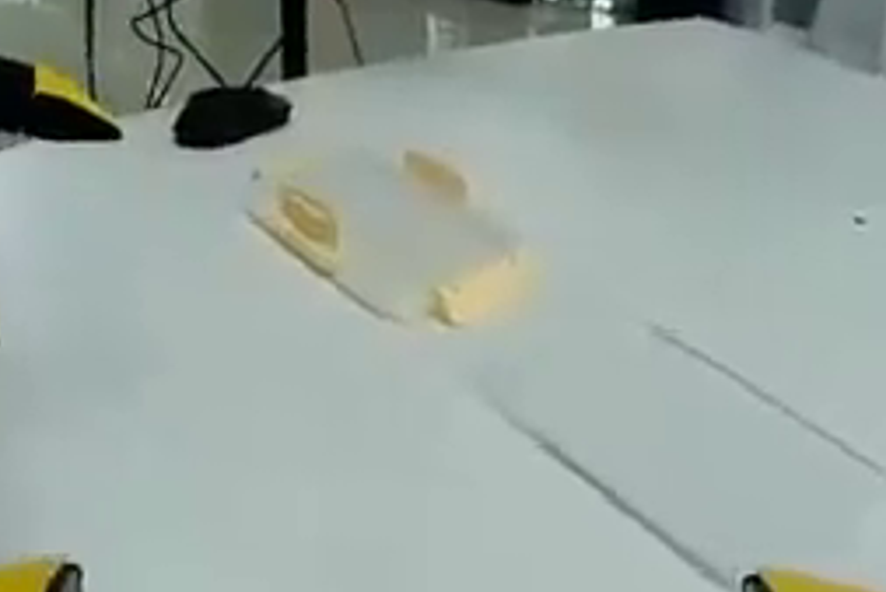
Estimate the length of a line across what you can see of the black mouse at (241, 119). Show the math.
True size ~ 9.1 cm
Endpoints: (180, 119), (288, 119)
Size in pixels = 288 - 180 = 108 px
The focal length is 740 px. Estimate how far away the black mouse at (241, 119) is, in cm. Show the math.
Distance = focal length * true size / size in pixels = 740 * 9.1 / 108 = 62.4 cm
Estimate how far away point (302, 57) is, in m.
0.988
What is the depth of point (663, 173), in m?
0.561
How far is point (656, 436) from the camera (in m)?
0.304
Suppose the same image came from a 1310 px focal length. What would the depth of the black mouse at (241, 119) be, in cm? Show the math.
Distance = focal length * true size / size in pixels = 1310 * 9.1 / 108 = 110.4 cm
